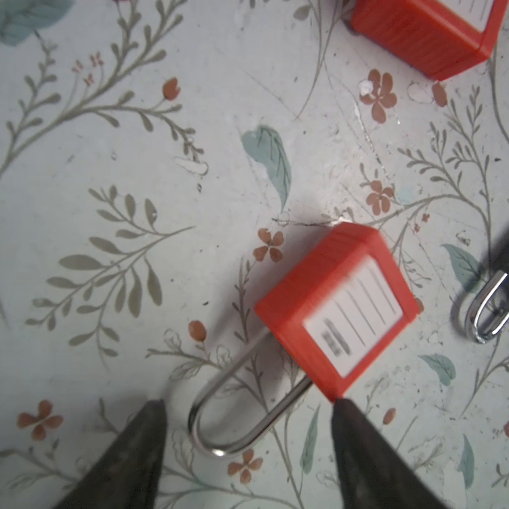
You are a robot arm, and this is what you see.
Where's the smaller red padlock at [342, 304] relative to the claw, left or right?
right
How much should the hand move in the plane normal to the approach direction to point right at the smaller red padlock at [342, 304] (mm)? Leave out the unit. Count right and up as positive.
31, 33
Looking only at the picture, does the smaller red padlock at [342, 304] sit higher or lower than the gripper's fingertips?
higher
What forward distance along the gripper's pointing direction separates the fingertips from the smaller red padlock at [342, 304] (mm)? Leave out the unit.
12
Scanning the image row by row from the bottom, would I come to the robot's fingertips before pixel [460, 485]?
no
